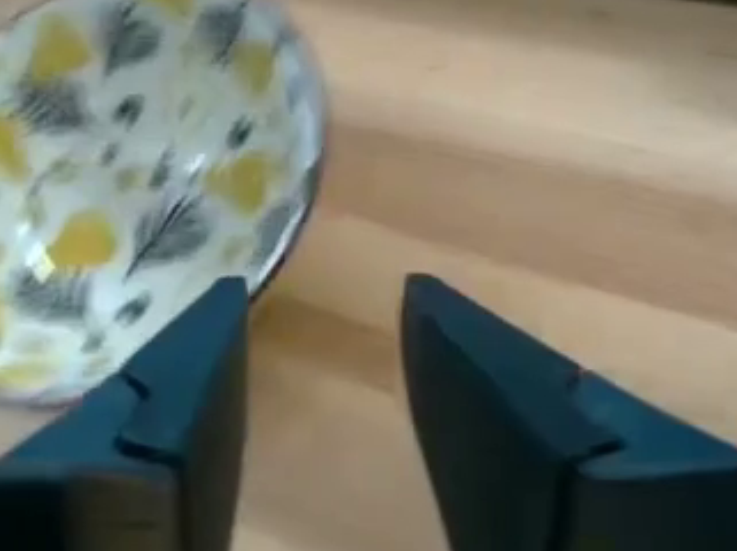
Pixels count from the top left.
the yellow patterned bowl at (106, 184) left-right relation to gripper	left
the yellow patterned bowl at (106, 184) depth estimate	22.5 centimeters
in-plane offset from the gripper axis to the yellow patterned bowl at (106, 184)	5.8 centimeters to the left and 2.4 centimeters down
